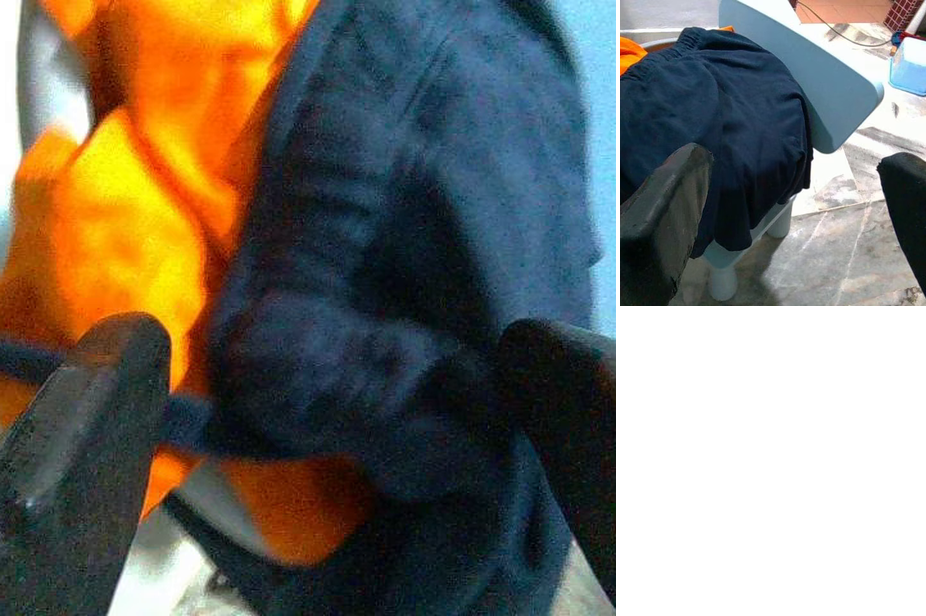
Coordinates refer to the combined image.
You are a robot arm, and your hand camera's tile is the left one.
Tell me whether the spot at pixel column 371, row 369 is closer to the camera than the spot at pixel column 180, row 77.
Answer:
yes
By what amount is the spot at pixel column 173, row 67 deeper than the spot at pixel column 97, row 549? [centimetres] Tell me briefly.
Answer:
5.2 centimeters.
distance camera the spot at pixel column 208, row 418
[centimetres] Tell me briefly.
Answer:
10.6 centimeters.
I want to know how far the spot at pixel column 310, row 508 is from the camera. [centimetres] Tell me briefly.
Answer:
12.5 centimeters.
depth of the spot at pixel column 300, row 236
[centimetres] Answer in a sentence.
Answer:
The spot at pixel column 300, row 236 sits about 11.2 centimeters away.
